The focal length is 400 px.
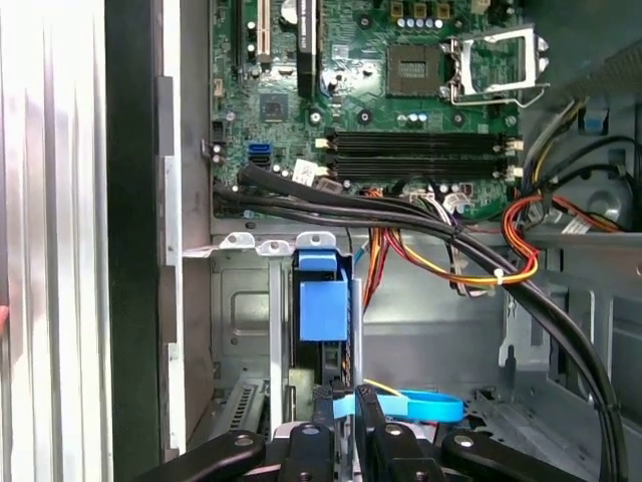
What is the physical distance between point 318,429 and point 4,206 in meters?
0.343

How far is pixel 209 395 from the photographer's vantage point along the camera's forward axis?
28.8 cm

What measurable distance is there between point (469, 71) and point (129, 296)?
0.972ft

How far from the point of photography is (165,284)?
0.161 m

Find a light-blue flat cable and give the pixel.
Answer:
(421,407)

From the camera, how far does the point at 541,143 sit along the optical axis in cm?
31.3

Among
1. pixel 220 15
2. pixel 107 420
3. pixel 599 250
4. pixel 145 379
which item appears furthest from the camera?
pixel 107 420

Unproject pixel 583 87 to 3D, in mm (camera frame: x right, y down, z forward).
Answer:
(189, -113, 282)

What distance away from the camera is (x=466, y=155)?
12.39 inches

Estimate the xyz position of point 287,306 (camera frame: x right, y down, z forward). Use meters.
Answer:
(-0.016, 0.028, 0.183)

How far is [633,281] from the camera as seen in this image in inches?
8.24

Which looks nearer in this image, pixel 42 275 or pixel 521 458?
pixel 521 458

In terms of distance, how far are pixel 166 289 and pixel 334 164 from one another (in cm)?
17.6

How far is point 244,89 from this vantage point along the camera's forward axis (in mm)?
309

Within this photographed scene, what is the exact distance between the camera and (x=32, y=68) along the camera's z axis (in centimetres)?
31.7

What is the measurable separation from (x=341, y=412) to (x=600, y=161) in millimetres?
316

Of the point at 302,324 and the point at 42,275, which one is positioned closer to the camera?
the point at 302,324

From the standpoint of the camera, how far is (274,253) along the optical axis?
17.3 cm
